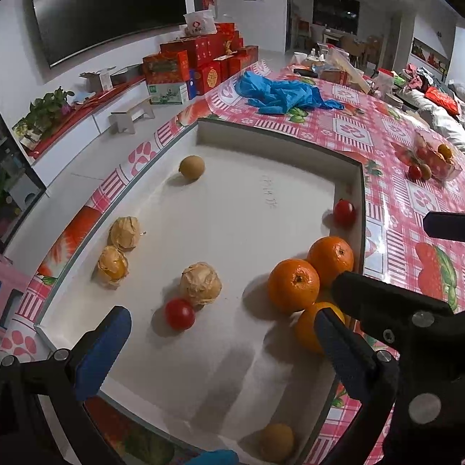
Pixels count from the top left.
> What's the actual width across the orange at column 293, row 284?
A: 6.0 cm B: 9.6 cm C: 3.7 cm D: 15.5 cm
C
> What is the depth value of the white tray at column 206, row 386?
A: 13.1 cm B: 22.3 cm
A
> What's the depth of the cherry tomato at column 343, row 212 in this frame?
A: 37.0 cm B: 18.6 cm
B
